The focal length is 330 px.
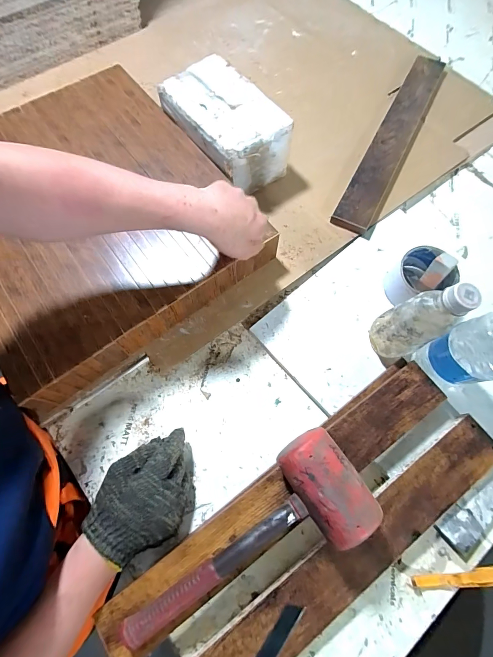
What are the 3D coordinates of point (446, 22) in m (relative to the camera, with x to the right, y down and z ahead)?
(0.449, -0.686, 0.730)

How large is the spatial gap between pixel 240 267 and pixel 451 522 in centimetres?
41.3

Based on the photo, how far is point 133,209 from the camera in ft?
1.031

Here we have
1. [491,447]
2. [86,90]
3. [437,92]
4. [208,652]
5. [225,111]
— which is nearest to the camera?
[208,652]

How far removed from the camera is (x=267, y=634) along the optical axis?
34.1cm

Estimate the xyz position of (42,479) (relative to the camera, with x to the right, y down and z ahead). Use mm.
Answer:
(-218, 161, 348)

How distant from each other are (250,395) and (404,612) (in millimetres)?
298

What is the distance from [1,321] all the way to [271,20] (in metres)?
0.832

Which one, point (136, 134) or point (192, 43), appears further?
point (192, 43)

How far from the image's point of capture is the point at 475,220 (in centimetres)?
55.5

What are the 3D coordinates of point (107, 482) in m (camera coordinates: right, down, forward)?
(-0.153, 0.169, 0.357)

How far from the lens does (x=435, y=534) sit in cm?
39.3

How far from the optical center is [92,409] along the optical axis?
439 mm

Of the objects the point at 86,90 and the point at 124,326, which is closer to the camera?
the point at 124,326

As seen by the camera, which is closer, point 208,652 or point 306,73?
point 208,652

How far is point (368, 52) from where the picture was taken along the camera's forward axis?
0.688 m

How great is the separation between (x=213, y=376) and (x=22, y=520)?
252 mm

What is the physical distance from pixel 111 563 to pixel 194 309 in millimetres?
309

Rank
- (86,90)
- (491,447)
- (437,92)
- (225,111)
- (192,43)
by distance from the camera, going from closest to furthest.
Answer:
1. (491,447)
2. (225,111)
3. (86,90)
4. (437,92)
5. (192,43)

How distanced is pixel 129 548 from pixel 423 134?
79.1 cm

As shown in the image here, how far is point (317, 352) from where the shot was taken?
464 millimetres

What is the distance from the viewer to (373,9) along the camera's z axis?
2.507ft

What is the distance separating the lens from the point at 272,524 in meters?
0.333
